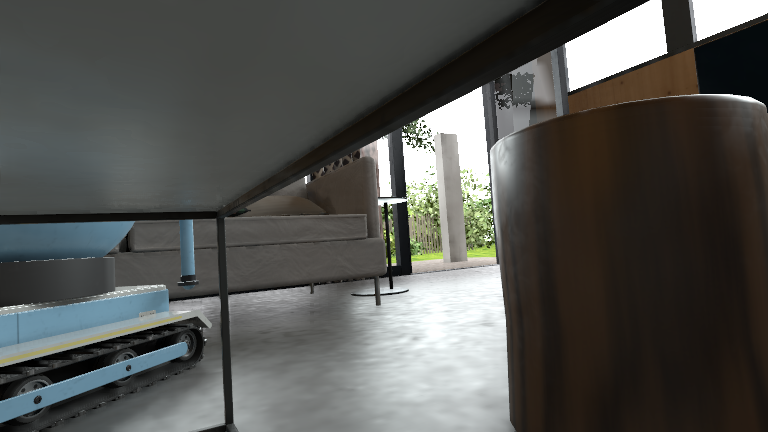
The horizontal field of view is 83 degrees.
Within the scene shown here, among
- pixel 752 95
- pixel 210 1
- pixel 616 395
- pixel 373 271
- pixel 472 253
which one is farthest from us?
pixel 472 253

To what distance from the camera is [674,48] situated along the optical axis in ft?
11.76

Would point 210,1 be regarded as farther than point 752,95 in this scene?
No

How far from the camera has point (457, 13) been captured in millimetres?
141

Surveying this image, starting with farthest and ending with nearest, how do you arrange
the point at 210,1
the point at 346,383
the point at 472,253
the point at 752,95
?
1. the point at 472,253
2. the point at 752,95
3. the point at 346,383
4. the point at 210,1

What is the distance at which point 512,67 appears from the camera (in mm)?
158

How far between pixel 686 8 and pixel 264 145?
4394mm

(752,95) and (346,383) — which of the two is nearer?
(346,383)

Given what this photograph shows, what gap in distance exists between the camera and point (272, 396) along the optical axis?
32.43 inches

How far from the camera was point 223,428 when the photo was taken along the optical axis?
668 millimetres

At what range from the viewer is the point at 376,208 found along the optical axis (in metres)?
2.02

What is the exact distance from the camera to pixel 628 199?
46.1 cm

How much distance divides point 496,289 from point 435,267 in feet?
7.85

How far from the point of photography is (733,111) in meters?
0.46

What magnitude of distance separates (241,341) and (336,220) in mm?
673

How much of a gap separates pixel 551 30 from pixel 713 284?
438 mm

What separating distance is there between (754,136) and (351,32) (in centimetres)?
52.1

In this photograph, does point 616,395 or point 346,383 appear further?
point 346,383

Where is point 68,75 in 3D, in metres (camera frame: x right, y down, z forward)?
(-0.122, -0.054, 0.167)

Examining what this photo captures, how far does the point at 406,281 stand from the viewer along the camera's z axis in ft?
10.36

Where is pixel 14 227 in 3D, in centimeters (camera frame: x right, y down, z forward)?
(-66.3, 2.1, 77.6)

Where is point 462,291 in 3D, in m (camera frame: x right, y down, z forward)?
(0.418, 0.402, 2.303)
